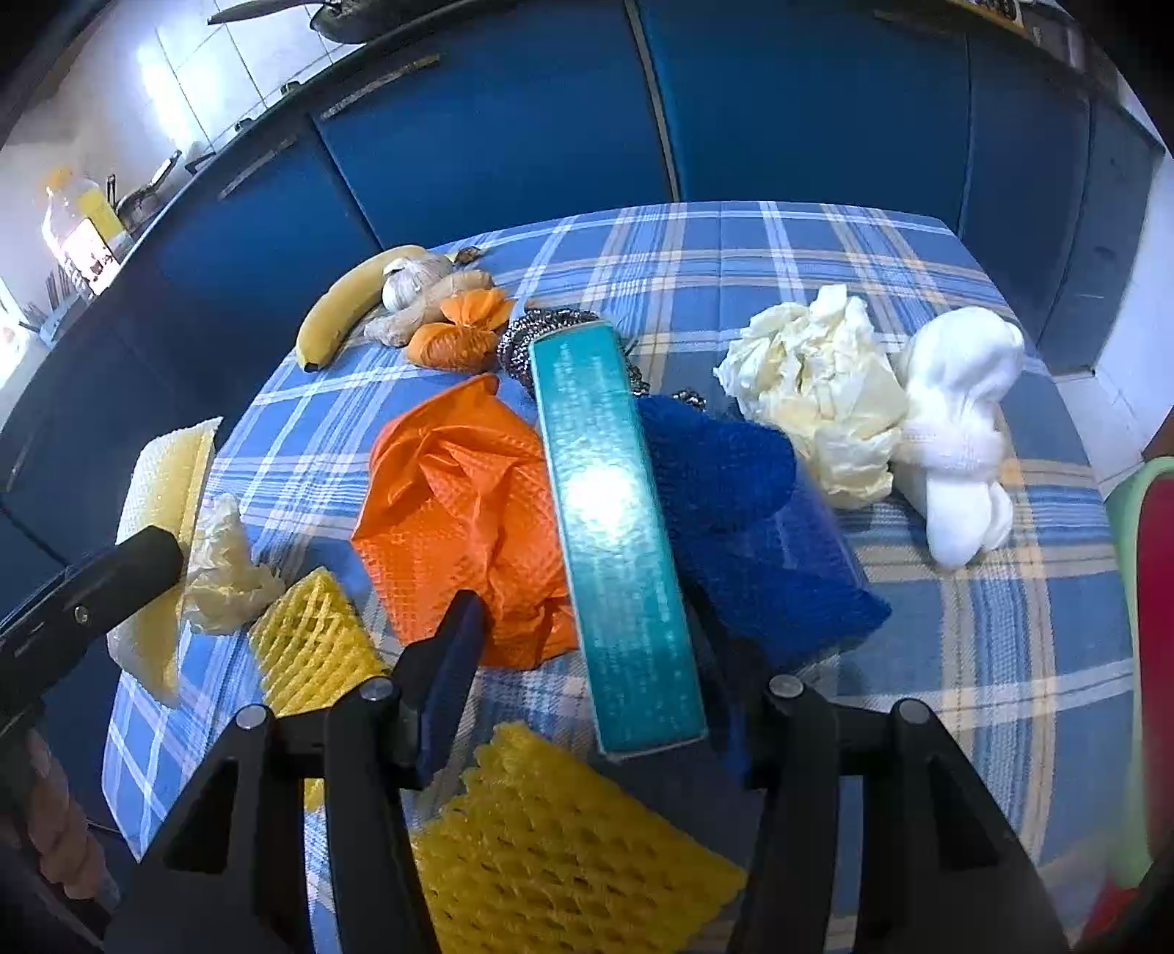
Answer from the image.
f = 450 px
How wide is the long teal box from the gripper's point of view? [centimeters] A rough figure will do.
approx. 2 cm
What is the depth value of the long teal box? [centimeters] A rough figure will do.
approx. 8 cm
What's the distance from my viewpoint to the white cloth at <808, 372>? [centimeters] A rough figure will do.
approx. 12 cm
